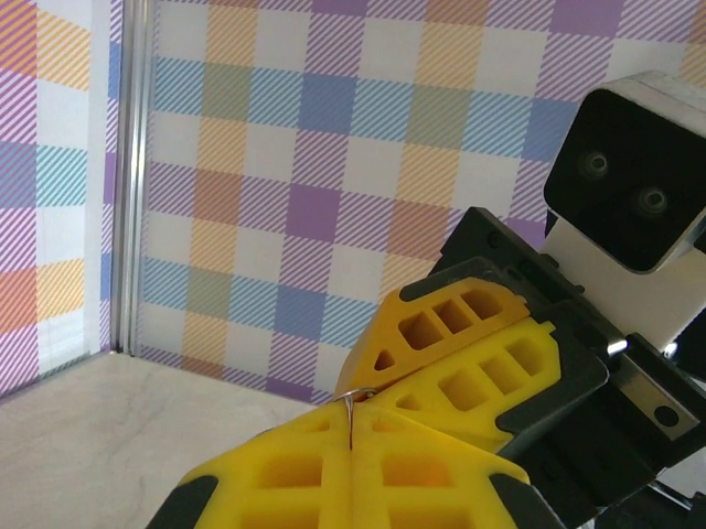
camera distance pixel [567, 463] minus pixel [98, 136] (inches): -22.1
